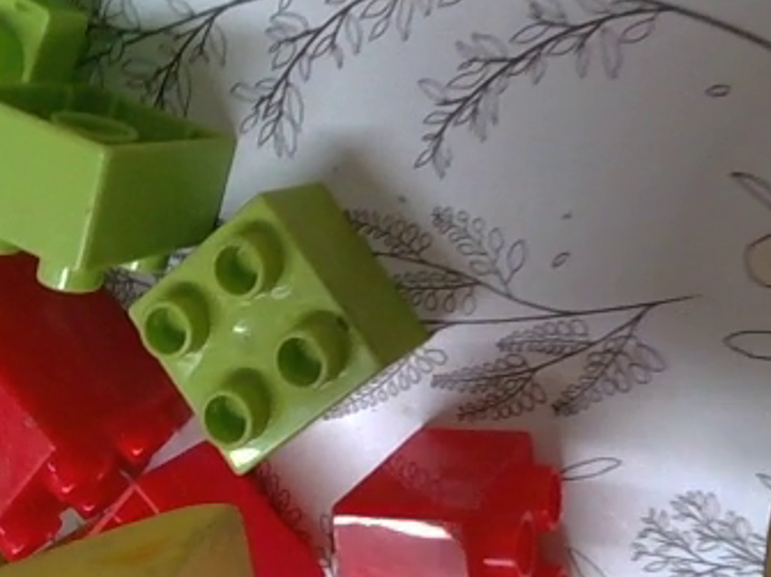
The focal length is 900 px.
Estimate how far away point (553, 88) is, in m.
0.14
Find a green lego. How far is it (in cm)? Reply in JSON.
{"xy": [284, 313], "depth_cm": 13.1}
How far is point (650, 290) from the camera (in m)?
0.13
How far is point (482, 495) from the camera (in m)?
0.12
